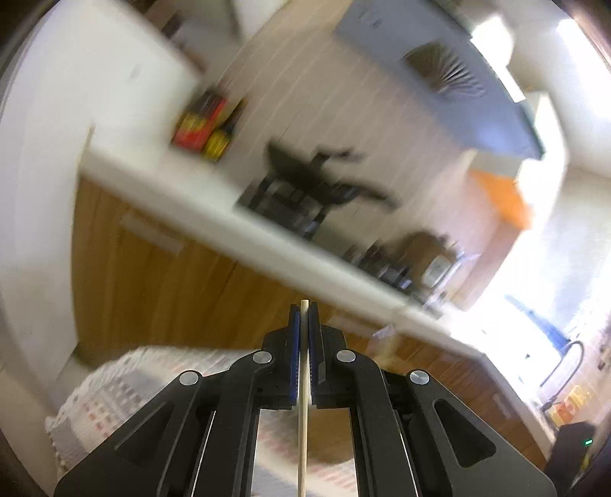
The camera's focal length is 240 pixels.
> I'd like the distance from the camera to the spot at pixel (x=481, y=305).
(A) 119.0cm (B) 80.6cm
(A) 119.0cm
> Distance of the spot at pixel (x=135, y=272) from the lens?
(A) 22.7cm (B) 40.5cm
(B) 40.5cm
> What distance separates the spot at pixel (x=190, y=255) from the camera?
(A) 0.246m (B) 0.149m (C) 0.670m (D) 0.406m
(D) 0.406m
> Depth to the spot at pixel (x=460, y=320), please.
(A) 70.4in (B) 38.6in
(B) 38.6in
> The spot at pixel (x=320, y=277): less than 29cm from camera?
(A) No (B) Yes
(A) No
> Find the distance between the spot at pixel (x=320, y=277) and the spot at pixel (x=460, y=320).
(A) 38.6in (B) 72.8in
(A) 38.6in
